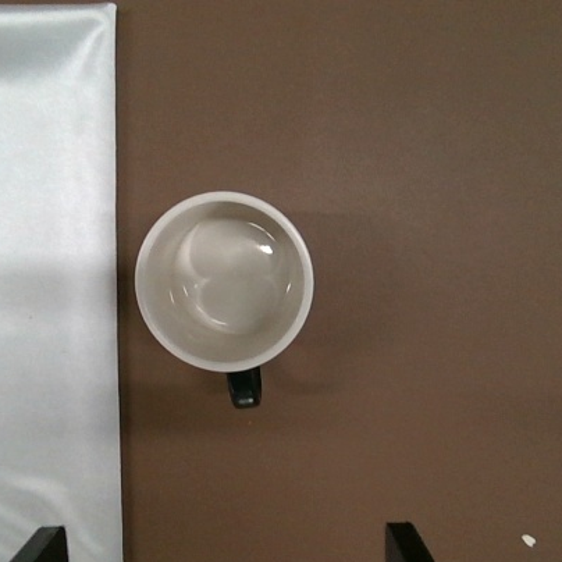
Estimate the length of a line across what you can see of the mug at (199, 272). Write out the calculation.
True size ~ 9.4 cm
Opposite edges: (145, 240), (298, 331)
Size in pixels = sqrt((298 - 145)**2 + (331 - 240)**2) = 178 px
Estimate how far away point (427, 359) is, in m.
0.38
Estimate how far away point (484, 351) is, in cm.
37.2
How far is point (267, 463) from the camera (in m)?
0.39
